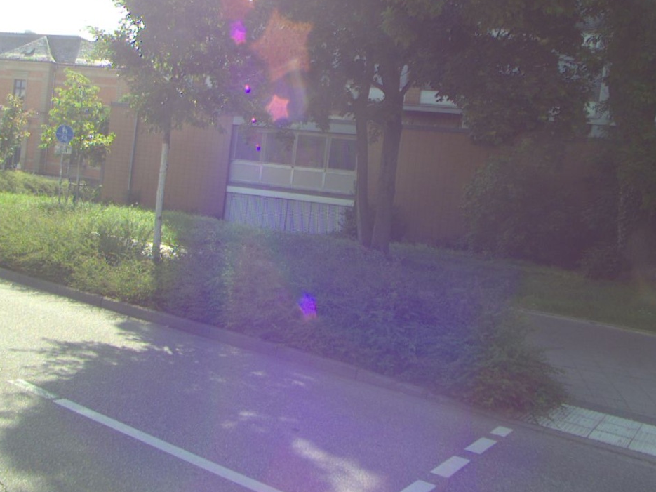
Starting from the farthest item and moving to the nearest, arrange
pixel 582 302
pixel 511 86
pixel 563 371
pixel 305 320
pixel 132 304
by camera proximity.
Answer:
pixel 582 302 > pixel 511 86 > pixel 132 304 > pixel 563 371 > pixel 305 320

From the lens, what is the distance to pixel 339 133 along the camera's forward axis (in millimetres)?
28850

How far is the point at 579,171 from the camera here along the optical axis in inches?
1043

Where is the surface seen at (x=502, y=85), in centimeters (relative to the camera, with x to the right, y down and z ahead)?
(297, -266, 1214)

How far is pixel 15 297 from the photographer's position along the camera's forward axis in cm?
891

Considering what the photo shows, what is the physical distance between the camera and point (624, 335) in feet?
37.3

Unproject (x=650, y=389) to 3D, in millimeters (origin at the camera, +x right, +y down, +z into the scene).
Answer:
(3545, 1514, 8114)

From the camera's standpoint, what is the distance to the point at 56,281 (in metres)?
10.1

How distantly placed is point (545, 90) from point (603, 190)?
15589 mm

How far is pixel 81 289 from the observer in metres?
9.62

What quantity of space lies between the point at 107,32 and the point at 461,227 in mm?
20318

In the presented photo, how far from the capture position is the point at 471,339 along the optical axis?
6.74 meters

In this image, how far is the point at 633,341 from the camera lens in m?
10.8

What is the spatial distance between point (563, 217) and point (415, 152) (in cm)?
647

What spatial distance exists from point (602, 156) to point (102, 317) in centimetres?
2065

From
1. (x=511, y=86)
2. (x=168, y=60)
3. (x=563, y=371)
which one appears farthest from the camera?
(x=511, y=86)

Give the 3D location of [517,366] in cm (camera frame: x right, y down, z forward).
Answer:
(171, 106, 657)

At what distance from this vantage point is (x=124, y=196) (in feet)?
103

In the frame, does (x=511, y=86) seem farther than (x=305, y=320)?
Yes

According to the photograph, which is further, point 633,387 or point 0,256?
point 0,256

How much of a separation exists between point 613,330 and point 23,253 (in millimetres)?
9475

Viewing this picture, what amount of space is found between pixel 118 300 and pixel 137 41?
132 inches

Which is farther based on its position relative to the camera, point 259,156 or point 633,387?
point 259,156
